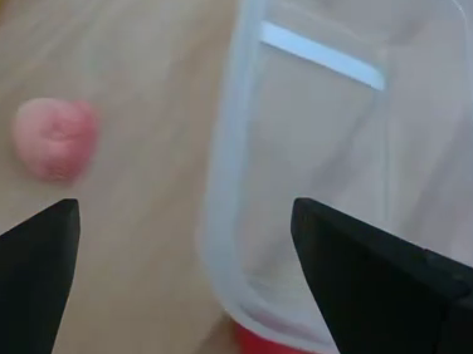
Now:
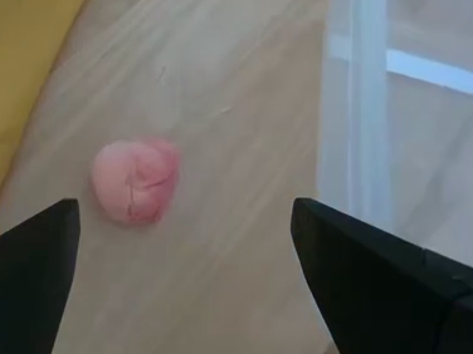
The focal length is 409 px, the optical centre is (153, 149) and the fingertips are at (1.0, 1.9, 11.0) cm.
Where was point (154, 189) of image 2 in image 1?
[72, 144]
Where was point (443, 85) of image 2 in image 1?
[343, 73]
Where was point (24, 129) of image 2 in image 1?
out of view
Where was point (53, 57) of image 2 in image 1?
out of view
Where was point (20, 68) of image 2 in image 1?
out of view
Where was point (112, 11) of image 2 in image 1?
out of view
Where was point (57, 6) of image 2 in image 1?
out of view
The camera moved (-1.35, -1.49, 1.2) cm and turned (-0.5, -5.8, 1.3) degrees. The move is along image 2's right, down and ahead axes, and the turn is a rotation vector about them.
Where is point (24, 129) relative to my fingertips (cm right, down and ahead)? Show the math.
Same point in image 1: out of view, so can't triangulate
Depth ≈ 14.4 cm
Right of the camera = (x − centre x) × depth / focal length = (24 − 153) × 14.4 / 409 = -4.5 cm
Down from the camera = (y − centre y) × depth / focal length = (129 − 149) × 14.4 / 409 = -0.7 cm
From the fingertips = (right, down, depth) − fingertips = (-4.5, -0.7, 14.4) − (1.0, 1.9, 11.0) = (-5.5, -2.6, 3.4) cm
Would closing now pinch that exact spot? no
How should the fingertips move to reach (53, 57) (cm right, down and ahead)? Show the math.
Same point in image 1: out of view, so can't triangulate
Depth ≈ 14.9 cm
Right of the camera = (x − centre x) × depth / focal length = (53 − 153) × 14.9 / 409 = -3.6 cm
Down from the camera = (y − centre y) × depth / focal length = (57 − 149) × 14.9 / 409 = -3.4 cm
From the fingertips = (right, down, depth) − fingertips = (-3.6, -3.4, 14.9) − (1.0, 1.9, 11.0) = (-4.6, -5.3, 3.9) cm
Would closing now pinch that exact spot? no
